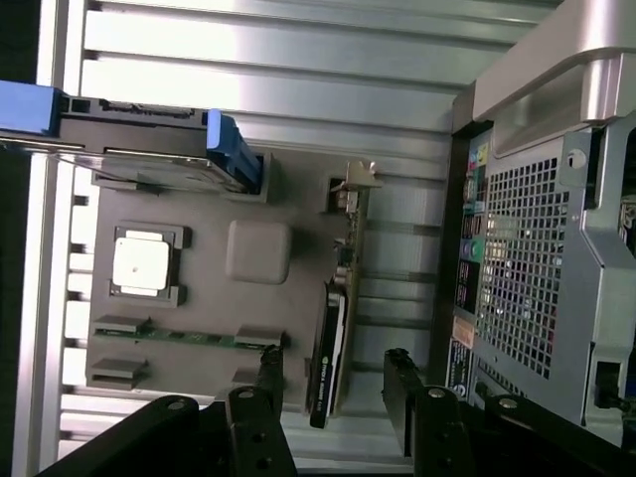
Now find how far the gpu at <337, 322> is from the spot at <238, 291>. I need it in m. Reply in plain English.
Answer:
Just about 0.106 meters.
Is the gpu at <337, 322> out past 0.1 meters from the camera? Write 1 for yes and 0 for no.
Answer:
1
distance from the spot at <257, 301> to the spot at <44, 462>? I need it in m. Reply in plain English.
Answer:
roughly 0.230 meters
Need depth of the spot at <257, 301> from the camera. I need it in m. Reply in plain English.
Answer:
0.321 meters.
